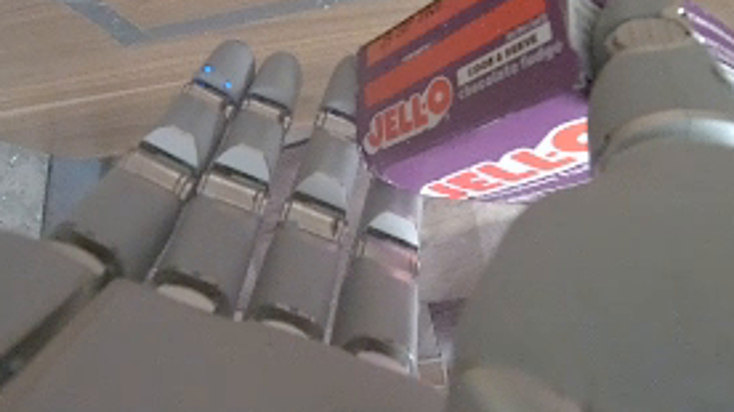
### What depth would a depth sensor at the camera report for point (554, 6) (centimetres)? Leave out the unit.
11.1

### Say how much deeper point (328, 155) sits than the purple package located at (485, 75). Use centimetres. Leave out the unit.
2.2

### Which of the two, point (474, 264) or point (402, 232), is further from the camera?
point (474, 264)

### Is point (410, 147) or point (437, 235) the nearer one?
point (410, 147)

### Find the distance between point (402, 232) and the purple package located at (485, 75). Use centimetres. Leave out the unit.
4.0

